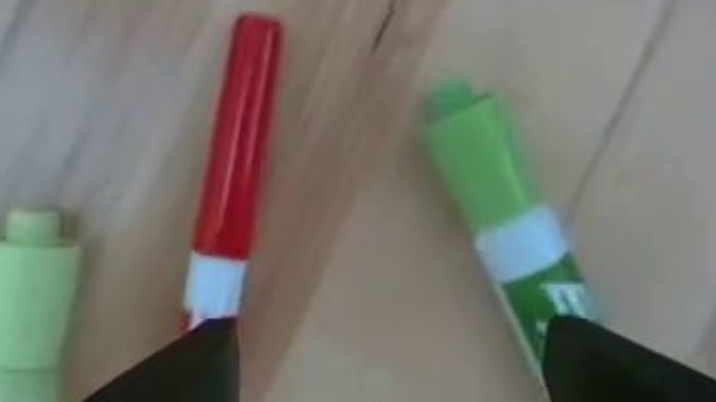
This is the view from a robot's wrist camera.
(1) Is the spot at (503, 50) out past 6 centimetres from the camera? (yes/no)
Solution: yes
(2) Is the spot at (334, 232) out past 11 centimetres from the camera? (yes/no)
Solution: yes
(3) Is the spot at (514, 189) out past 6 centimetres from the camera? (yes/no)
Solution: yes
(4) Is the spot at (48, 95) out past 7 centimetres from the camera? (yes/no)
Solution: yes
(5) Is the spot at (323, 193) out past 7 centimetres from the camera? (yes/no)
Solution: yes
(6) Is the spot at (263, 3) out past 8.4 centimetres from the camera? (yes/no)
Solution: yes
